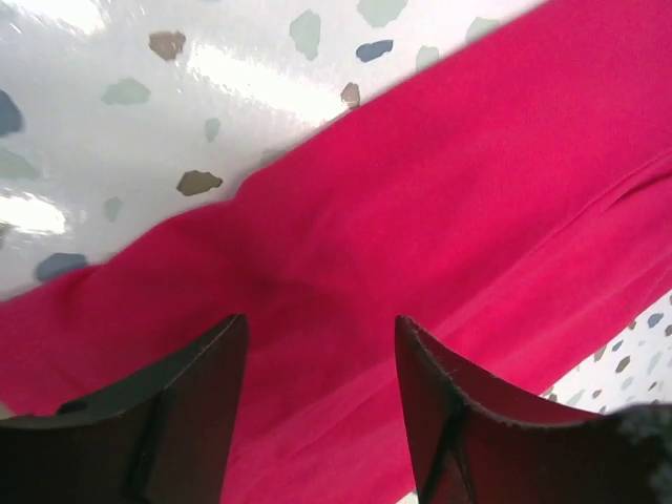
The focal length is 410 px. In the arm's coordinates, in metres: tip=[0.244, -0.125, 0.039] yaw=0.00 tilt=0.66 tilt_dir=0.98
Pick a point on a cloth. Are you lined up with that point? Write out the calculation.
Cloth: at (488, 204)
Going straight down, the gripper lands at: (299, 298)
Gap right in the picture ≈ 0.094 m
Gap up in the picture ≈ 0.033 m
Picture right, in the arm's axes = (cos(yaw), sin(yaw)) = (cos(0.00), sin(0.00)) = (1.000, 0.000)
Picture up, in the arm's axes = (-sin(yaw), cos(yaw)) = (0.000, 1.000)
Move = gap right × picture right + gap up × picture up = 0.094 × (1.000, 0.000) + 0.033 × (0.000, 1.000) = (0.094, 0.033) m
New position = tip + move = (0.244, -0.125) + (0.094, 0.033) = (0.338, -0.092) m
Distance to move = √(0.094² + 0.033²) = 0.100 m
Lined up (within 0.02 m)? 0.100 ≥ 0.02, so no
